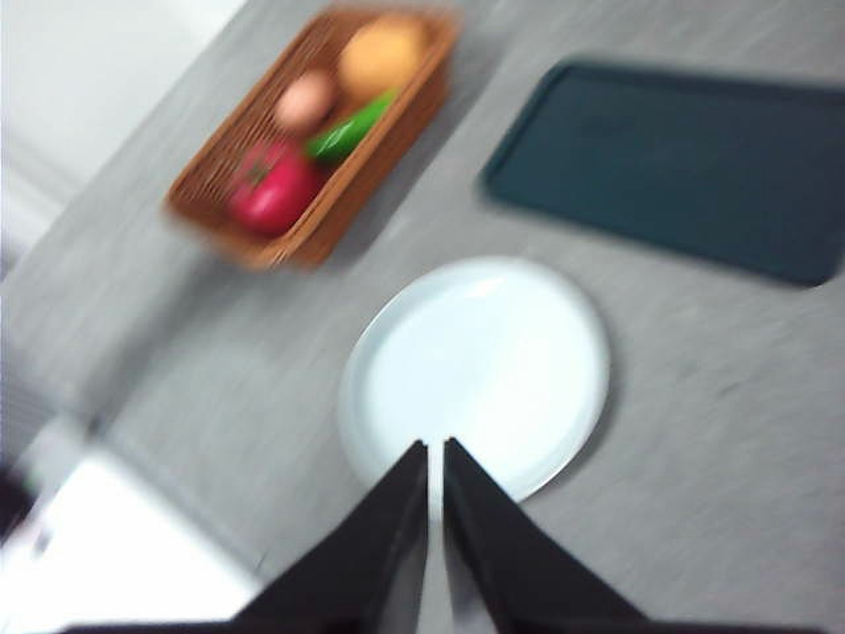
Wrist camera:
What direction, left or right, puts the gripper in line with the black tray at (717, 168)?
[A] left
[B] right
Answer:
B
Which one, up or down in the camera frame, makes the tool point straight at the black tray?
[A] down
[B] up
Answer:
B
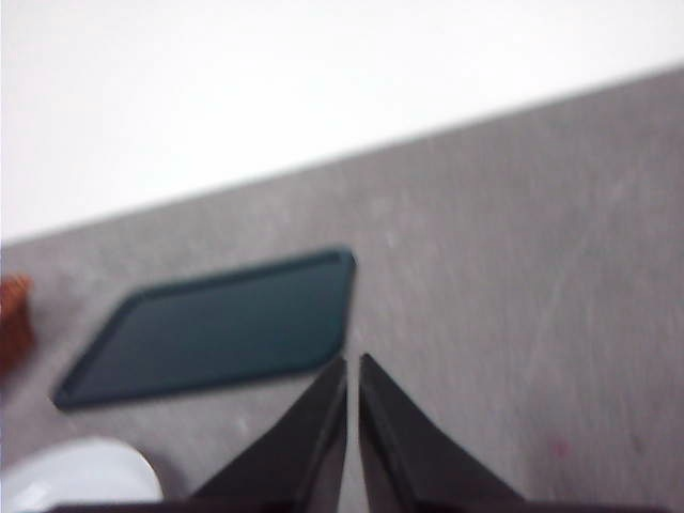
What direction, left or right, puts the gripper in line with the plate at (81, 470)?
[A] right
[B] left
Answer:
B
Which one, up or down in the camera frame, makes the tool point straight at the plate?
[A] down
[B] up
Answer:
A
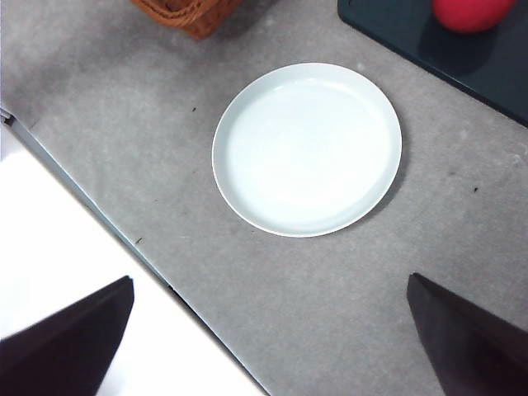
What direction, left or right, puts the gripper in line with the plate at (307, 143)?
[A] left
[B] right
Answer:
B
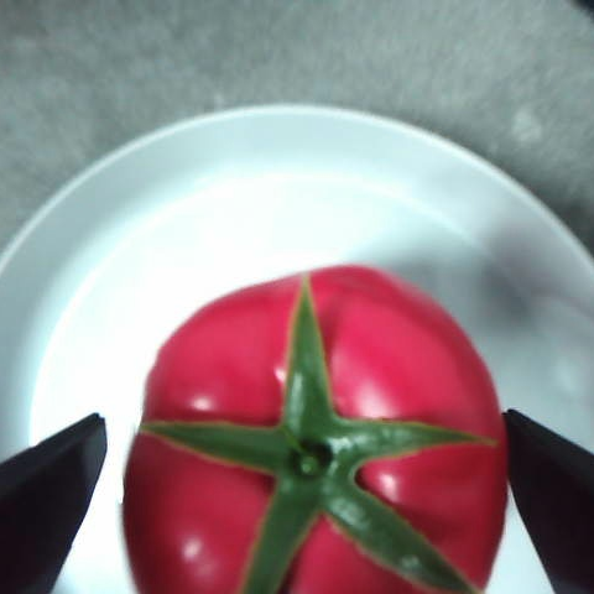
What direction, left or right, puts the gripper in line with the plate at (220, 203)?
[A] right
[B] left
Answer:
B
